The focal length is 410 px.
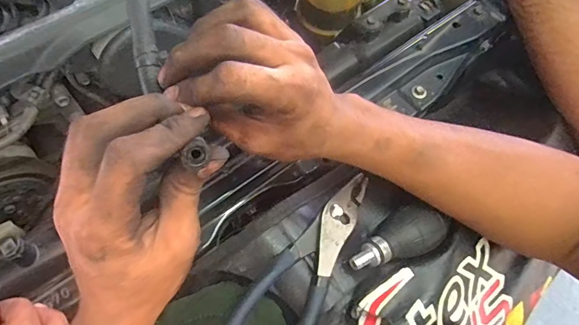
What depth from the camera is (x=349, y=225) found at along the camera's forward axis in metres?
0.356

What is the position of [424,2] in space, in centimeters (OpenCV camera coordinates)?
(16.8, -20.2, 50.5)

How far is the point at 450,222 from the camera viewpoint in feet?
1.207

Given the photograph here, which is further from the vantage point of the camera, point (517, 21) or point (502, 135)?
point (517, 21)

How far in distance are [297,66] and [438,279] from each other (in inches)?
8.73

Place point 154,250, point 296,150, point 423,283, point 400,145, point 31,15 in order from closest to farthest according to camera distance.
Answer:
1. point 154,250
2. point 296,150
3. point 400,145
4. point 423,283
5. point 31,15

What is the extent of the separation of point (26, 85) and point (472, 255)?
511mm

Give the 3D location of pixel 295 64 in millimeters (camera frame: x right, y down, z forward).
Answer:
(3, -59, 244)

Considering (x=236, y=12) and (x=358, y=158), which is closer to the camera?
(x=236, y=12)

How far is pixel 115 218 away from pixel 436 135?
0.814ft

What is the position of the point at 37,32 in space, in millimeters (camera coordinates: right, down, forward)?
(-269, -139, 418)

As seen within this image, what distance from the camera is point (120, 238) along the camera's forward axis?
201 mm

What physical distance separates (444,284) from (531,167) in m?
0.118

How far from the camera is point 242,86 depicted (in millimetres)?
217

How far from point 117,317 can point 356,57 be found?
1.158ft

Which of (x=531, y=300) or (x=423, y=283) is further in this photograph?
(x=531, y=300)

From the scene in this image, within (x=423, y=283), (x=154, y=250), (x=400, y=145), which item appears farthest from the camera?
(x=423, y=283)

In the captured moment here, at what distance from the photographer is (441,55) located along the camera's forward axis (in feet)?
1.516

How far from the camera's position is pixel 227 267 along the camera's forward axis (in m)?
0.345

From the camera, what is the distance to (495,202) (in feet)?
1.095

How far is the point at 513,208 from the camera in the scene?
33.3cm

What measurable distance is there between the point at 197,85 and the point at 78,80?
0.348m

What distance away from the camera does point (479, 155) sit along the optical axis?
334 mm
